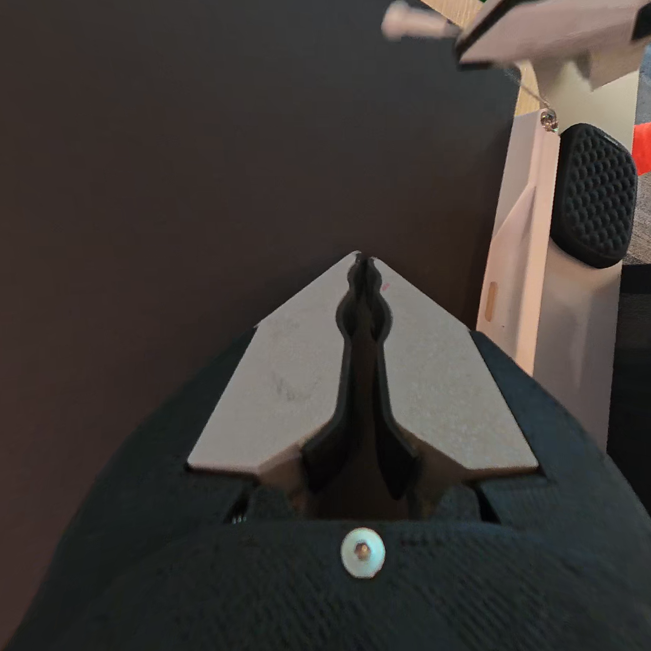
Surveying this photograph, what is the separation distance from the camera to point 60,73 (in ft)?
0.408

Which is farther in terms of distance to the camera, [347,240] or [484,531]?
[347,240]

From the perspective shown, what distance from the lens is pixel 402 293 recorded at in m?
0.107

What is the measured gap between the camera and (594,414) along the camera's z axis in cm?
39.3

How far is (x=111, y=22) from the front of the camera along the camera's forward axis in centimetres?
13.0

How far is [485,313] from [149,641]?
6.22 inches

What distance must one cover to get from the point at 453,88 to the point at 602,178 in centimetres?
37.4

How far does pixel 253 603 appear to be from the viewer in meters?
0.049

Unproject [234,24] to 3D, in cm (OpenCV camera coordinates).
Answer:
(-3.5, -12.1, 14.2)

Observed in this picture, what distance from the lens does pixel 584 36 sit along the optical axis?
0.118 metres

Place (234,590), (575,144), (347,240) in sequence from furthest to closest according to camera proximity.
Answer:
(575,144), (347,240), (234,590)

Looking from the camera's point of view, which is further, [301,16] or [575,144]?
[575,144]

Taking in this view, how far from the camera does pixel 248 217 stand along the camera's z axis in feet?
0.454

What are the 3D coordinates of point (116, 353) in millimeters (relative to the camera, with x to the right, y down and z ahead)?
(-63, 8, 123)

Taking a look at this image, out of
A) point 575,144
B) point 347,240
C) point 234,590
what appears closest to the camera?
point 234,590

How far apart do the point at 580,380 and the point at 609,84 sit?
1.420ft

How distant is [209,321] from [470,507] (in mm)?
101

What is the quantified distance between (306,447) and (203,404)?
25 mm

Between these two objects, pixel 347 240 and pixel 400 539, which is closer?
pixel 400 539

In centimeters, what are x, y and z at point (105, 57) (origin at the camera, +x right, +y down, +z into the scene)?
(-7.4, -9.2, 12.8)

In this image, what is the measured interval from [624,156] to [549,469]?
0.564 meters

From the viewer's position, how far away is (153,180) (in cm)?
13.0

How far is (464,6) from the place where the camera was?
18.2 centimetres
